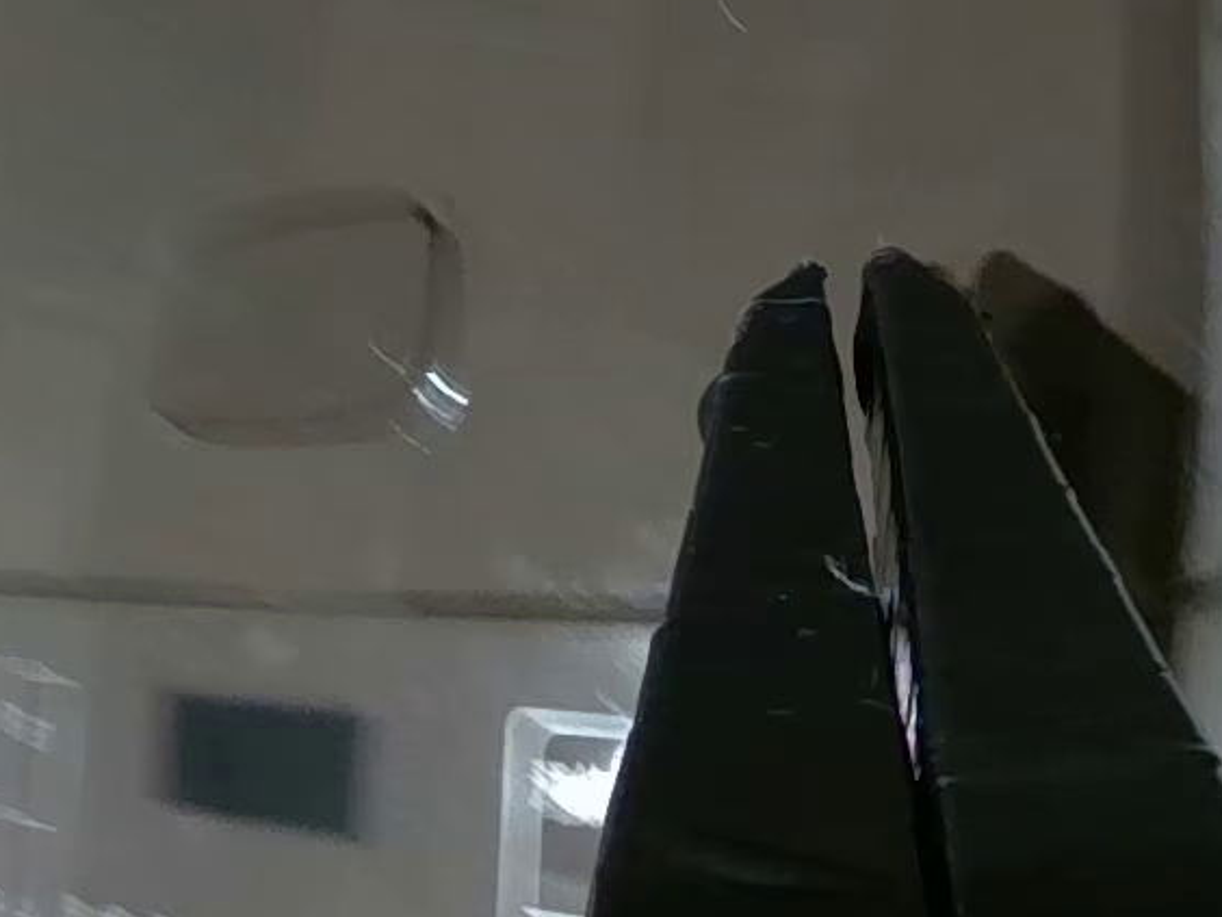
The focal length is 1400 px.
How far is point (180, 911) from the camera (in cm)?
18.9
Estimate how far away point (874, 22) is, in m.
0.156
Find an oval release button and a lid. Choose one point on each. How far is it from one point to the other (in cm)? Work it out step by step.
Oval release button: pixel (308, 317), depth ≈ 19.0 cm
Lid: pixel (666, 20), depth ≈ 17.2 cm
Offset in the image plane ≈ 6.1 cm
Depth offset = 19.0 − 17.2 = 1.8 cm
Total distance = √(offset in the image plane² + depth offset²) = √(6.1² + 1.8²) = 6.4 cm
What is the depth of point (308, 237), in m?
0.193
